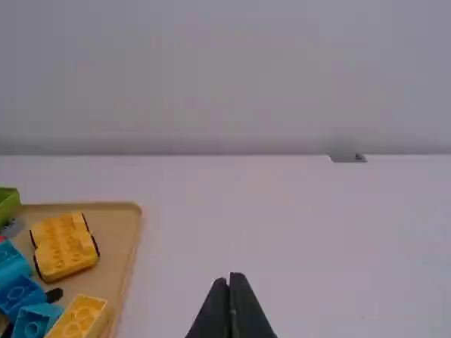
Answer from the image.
Is the brown tray at x=117, y=227 on the gripper's right or left side?
left

How far is the brown tray at x=117, y=227 in front of your fingers, counting only the direction they point? In cm, please. Number only.
25.3

